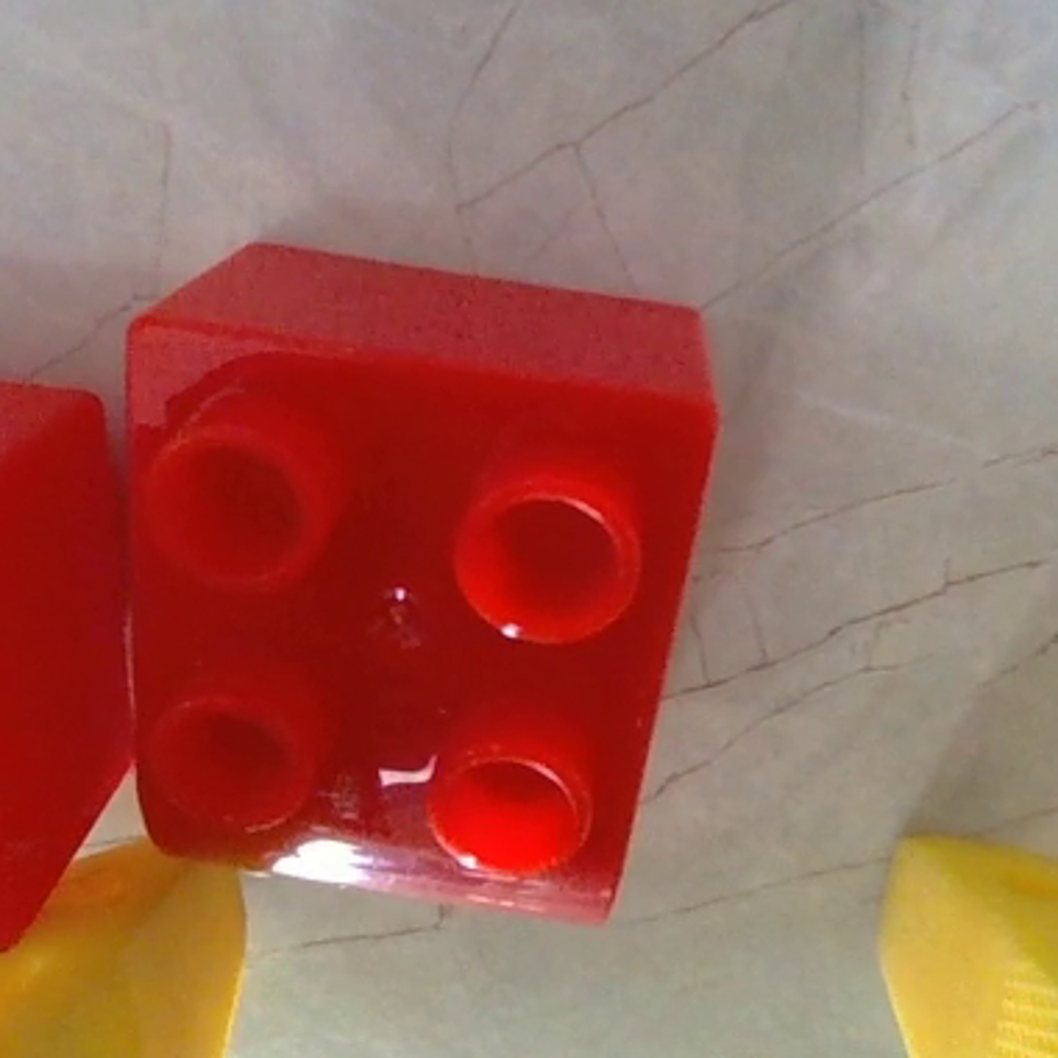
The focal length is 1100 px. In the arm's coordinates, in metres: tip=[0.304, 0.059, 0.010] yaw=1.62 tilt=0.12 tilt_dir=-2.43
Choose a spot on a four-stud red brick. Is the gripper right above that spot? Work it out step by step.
Four-stud red brick: pixel (419, 622)
Where the gripper would land: (562, 874)
Error right in the picture ≈ -0.006 m
Error up in the picture ≈ 0.035 m
Picture right, in the arm's axes = (cos(yaw), sin(yaw)) = (cos(1.62), sin(1.62)) = (-0.049, 0.999)
Picture up, in the arm's axes = (-sin(yaw), cos(yaw)) = (-0.999, -0.049)
Move = error right × picture right + error up × picture up = -0.006 × (-0.049, 0.999) + 0.035 × (-0.999, -0.049) = (-0.035, -0.008) m
Target = tip + move = (0.304, 0.059) + (-0.035, -0.008) = (0.269, 0.051) m
Distance to move = √((-0.035)² + (-0.008)²) = 0.036 m
Lined up (within 0.02 m)? 0.036 ≥ 0.02, so no
